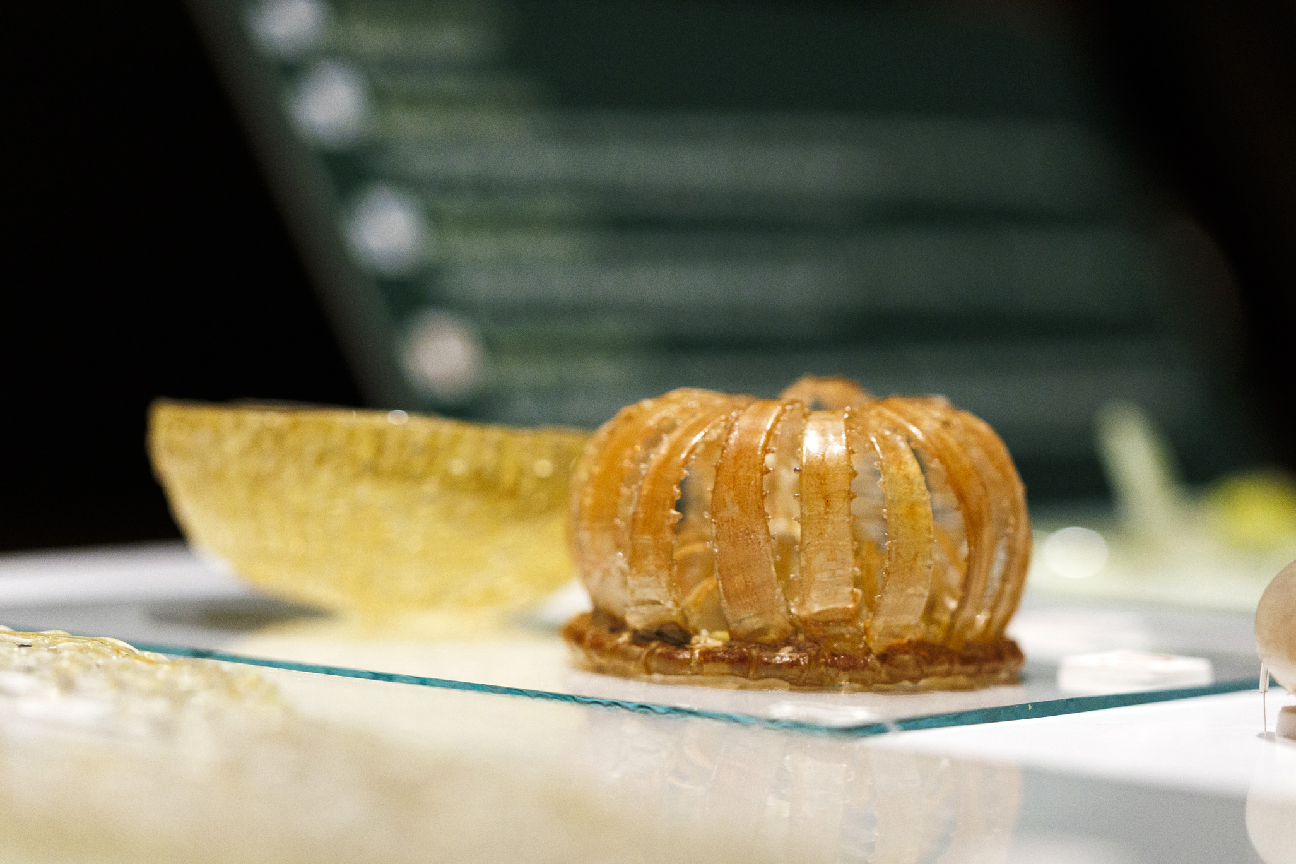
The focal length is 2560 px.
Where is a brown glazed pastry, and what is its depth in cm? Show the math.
Pixel: (799, 541)
Edge pixels: (571, 535), (1029, 551)
Span in pixels = √((1029 - 571)² + (551 - 535)²) = 458 px
Actual span ≈ 6.8 cm
Distance from the camera = focal length × actual span / span in pixels = 2560 × 6.8 / 458 = 38.0 cm
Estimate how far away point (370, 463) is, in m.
0.420
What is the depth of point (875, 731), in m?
0.335
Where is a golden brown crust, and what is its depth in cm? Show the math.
Pixel: (787, 661)
Edge pixels: (570, 645), (1018, 674)
Span in pixels = √((1018 - 570)² + (674 - 645)²) = 449 px
Actual span ≈ 6.5 cm
Distance from the camera = focal length × actual span / span in pixels = 2560 × 6.5 / 449 = 37.1 cm
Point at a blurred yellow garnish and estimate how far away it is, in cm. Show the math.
Pixel: (370, 505)
Edge pixels: (158, 474), (562, 533)
Span in pixels = √((562 - 158)² + (533 - 474)²) = 408 px
Actual span ≈ 6.8 cm
Distance from the camera = focal length × actual span / span in pixels = 2560 × 6.8 / 408 = 42.7 cm
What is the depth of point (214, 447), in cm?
42.3
